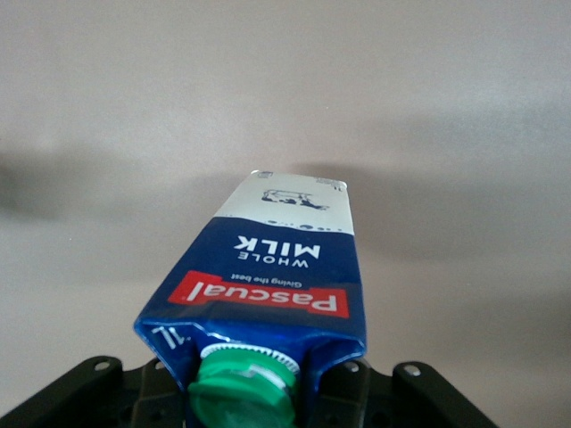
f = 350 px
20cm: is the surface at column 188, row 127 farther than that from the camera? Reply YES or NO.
YES
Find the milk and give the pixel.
column 284, row 267
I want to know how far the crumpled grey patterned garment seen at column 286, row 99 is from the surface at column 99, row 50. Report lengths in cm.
No crumpled grey patterned garment visible
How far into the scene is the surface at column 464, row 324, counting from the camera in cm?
38.6cm
